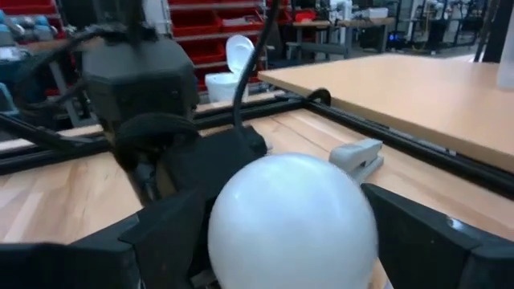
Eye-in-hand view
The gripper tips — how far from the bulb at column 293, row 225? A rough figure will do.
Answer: Around 3 cm
